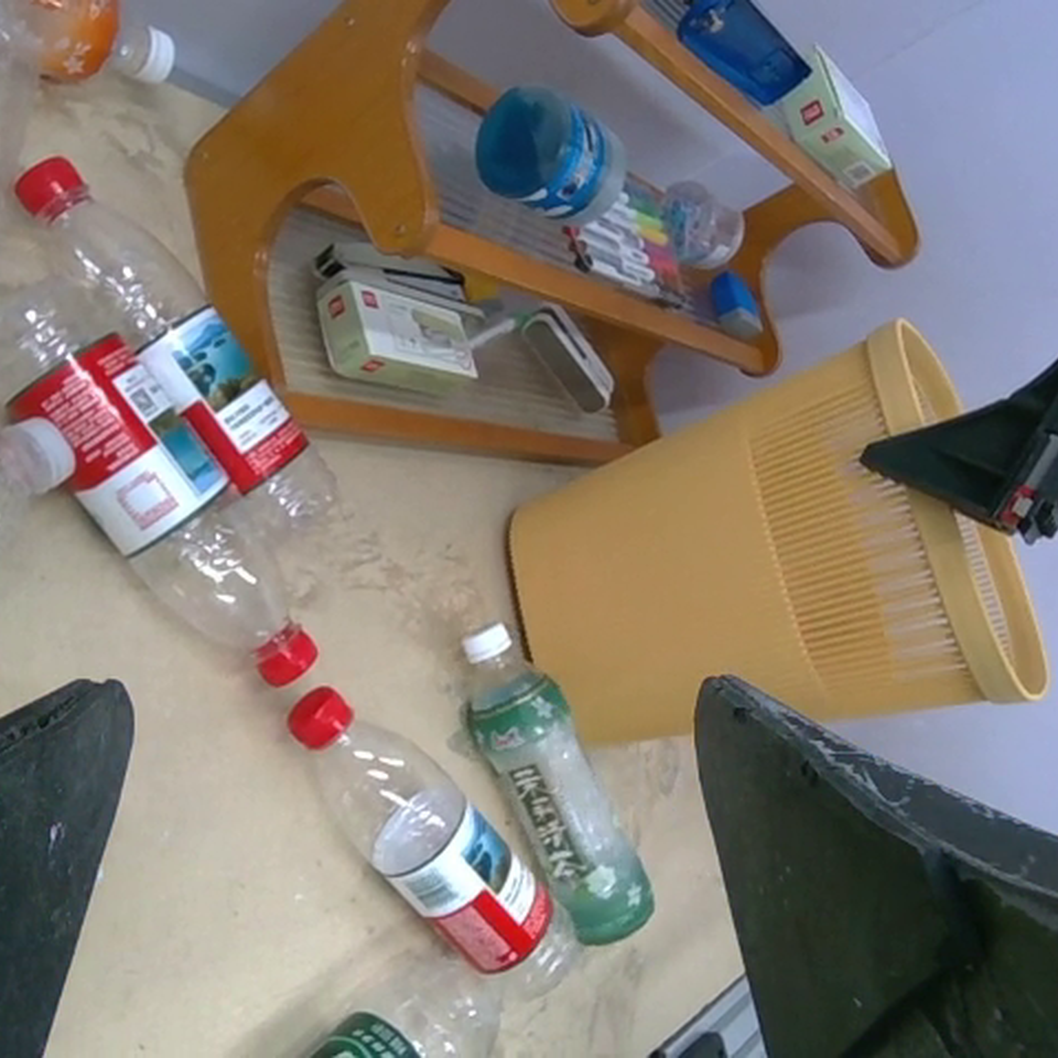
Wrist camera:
The real width of the green-labelled bottle at pixel (530, 748) is roughly 60 millimeters.
Measured end to end, the green-labelled bottle at pixel (530, 748) is approximately 226 millimeters.
From the viewpoint of this photo, the green-labelled bottle at pixel (530, 748) is 630 millimeters away.
